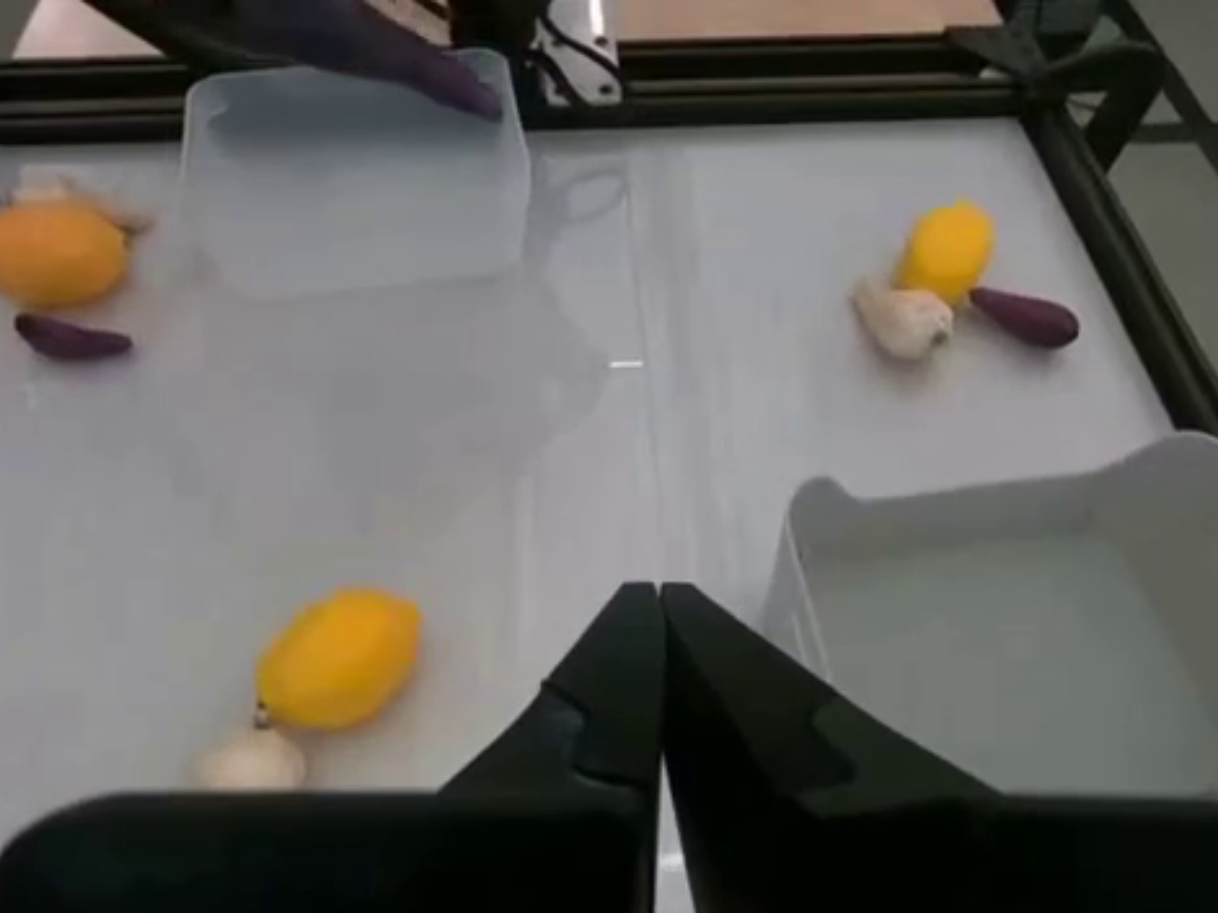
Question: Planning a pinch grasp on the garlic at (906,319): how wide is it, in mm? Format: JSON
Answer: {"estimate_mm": 34}

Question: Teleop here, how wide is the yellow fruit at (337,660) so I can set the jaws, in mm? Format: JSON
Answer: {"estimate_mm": 63}

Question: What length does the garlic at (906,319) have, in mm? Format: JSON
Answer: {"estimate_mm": 49}

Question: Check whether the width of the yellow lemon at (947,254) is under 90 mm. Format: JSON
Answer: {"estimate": true}

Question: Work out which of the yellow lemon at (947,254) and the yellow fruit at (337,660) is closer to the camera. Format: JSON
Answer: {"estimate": "yellow fruit"}

